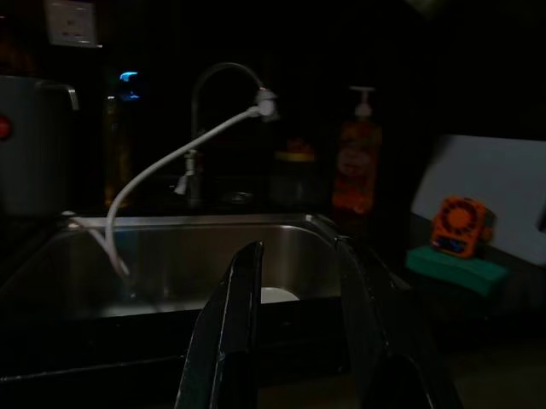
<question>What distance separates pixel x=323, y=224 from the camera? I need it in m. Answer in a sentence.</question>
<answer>Relative to the camera, pixel x=323, y=224 sits at a depth of 0.726 meters.</answer>
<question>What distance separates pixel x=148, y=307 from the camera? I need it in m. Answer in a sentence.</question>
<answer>Relative to the camera, pixel x=148, y=307 sits at a depth of 0.713 meters.</answer>
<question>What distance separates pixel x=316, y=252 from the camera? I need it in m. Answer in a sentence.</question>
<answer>Relative to the camera, pixel x=316, y=252 sits at a depth of 0.690 meters.</answer>
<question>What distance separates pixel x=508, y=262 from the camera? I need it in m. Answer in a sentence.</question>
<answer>Relative to the camera, pixel x=508, y=262 sits at a depth of 0.545 meters.</answer>
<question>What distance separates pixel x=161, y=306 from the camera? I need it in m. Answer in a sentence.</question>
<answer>Relative to the camera, pixel x=161, y=306 sits at a depth of 0.720 meters.</answer>
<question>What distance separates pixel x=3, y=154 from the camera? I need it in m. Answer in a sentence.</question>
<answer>Relative to the camera, pixel x=3, y=154 sits at a depth of 0.600 meters.</answer>
